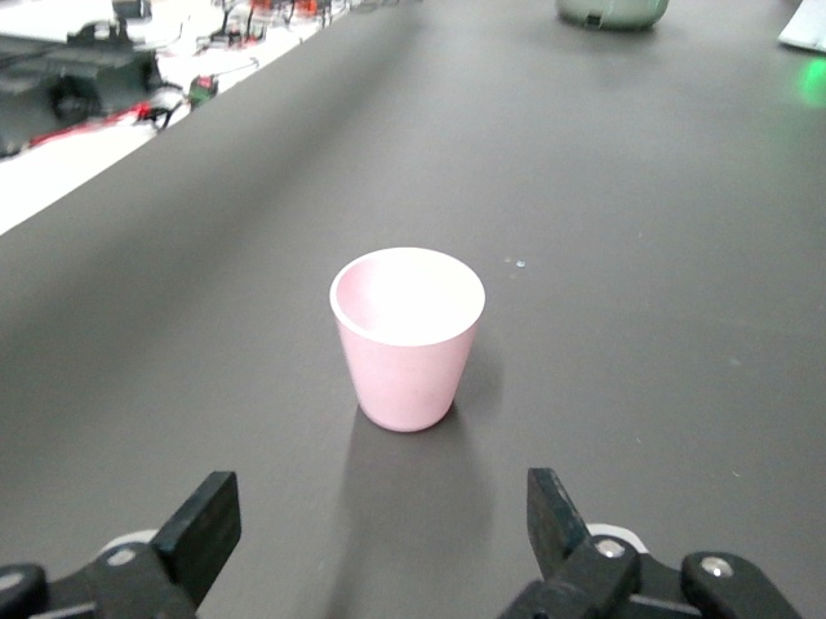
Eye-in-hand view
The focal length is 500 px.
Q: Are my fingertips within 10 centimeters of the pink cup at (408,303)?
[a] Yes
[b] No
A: b
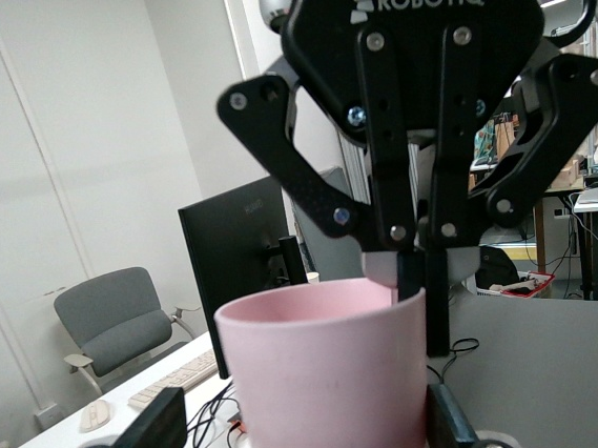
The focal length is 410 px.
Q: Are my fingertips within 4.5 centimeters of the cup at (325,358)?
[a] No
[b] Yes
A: a
